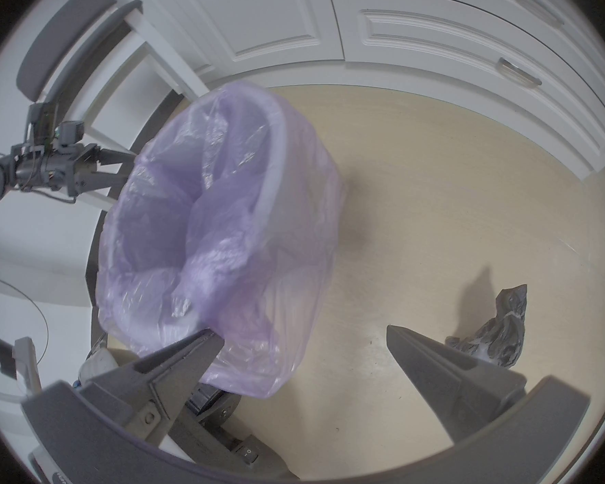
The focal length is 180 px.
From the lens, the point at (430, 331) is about 9 inches away.
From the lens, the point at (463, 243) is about 10 inches away.
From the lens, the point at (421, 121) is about 12 inches away.
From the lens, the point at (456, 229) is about 10 inches away.
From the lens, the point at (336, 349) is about 11 inches away.
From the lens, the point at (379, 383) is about 9 inches away.
